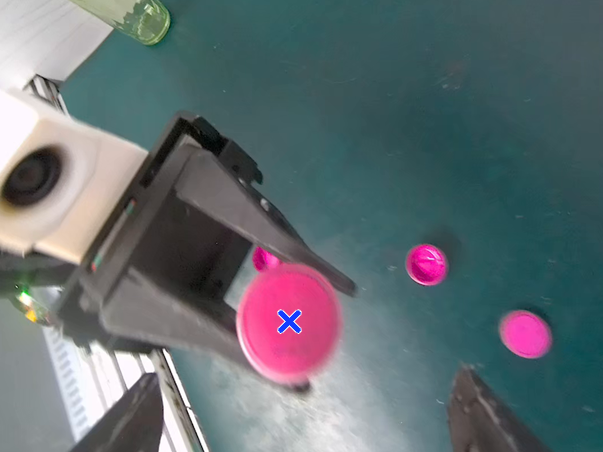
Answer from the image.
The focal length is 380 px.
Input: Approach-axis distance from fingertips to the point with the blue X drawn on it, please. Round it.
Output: ~2 cm
